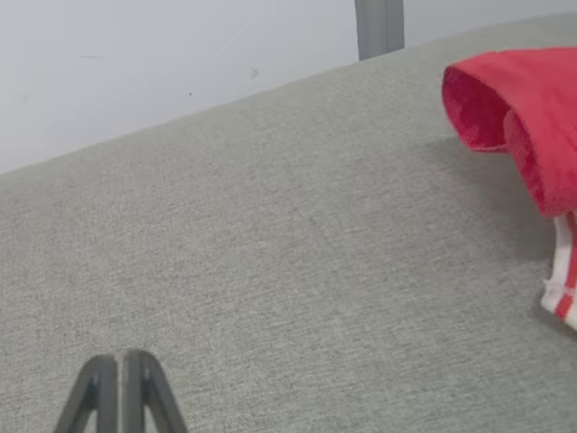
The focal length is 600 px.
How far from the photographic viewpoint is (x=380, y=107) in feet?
1.31

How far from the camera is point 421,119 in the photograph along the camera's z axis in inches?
14.68

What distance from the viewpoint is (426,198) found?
301mm

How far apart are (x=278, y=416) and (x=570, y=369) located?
0.298 feet

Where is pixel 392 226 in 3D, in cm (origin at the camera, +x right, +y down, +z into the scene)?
(4.3, 0.5, 28.5)

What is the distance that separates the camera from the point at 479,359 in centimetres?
22.0

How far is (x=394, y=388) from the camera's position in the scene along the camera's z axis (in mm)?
211

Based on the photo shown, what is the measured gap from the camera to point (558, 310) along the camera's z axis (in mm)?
225

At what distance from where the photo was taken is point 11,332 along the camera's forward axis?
247 millimetres

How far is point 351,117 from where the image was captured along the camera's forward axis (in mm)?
388

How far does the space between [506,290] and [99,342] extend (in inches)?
6.13

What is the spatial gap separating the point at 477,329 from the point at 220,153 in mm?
192

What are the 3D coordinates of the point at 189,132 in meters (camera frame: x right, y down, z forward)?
(-0.067, -0.058, 0.411)

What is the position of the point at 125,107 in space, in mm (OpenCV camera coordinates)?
(-170, -118, 622)

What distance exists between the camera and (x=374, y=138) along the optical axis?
35.9 cm

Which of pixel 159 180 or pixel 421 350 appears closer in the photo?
pixel 421 350

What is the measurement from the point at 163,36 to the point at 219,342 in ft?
1.47

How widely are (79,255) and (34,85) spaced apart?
0.36 metres

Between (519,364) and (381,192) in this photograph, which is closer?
(519,364)

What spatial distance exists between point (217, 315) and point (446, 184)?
130 mm

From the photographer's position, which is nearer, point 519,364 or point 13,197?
point 519,364
